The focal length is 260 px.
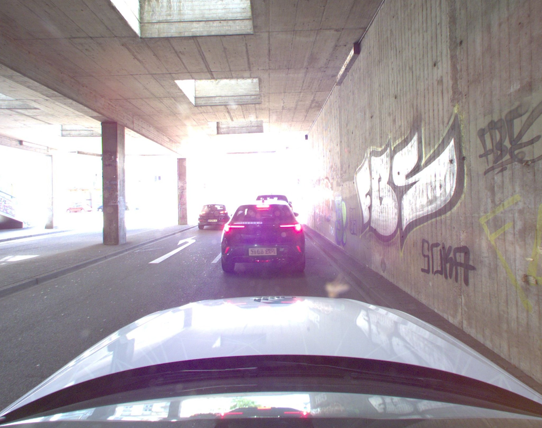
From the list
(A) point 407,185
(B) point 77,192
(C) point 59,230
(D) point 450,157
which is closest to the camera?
(D) point 450,157

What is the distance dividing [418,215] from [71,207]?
181 feet

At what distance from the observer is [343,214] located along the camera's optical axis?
7184 mm

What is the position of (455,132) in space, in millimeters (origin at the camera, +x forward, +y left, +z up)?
(2747, -2007, 882)

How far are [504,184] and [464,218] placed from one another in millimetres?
572

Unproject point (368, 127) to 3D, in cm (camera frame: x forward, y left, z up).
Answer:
(517, -200, 176)

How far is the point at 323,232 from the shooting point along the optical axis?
10.1 m

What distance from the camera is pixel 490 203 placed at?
2.38m

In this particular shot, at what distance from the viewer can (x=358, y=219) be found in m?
5.95

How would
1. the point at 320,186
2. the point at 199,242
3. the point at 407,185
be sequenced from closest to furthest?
1. the point at 407,185
2. the point at 199,242
3. the point at 320,186

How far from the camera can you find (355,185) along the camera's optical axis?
240 inches

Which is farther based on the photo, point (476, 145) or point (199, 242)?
point (199, 242)

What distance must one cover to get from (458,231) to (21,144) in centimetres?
1914

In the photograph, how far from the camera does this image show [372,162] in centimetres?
510

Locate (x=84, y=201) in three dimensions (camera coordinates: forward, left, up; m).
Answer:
(48.51, 35.00, 2.37)

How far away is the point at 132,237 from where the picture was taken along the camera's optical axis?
10.2m

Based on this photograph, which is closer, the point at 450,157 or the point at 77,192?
the point at 450,157

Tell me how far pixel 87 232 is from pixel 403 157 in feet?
51.9

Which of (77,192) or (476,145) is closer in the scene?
(476,145)

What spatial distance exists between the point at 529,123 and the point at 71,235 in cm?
1622

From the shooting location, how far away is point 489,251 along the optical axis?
95.9 inches

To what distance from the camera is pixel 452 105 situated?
110 inches

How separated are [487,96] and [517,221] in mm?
1169
